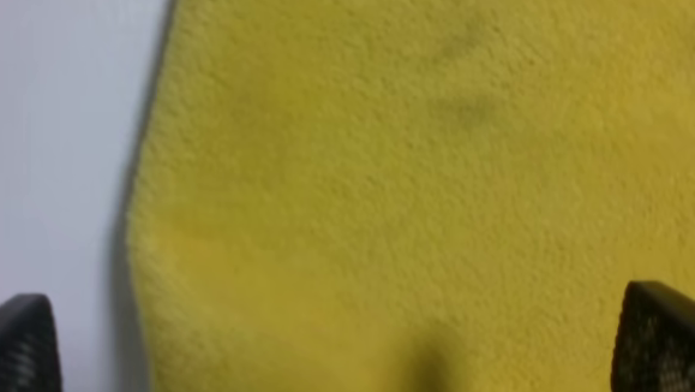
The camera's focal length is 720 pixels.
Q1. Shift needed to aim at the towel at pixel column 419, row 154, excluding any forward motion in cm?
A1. 1.9 cm right, then 1.7 cm up.

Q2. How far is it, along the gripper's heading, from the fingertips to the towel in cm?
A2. Approx. 4.2 cm.

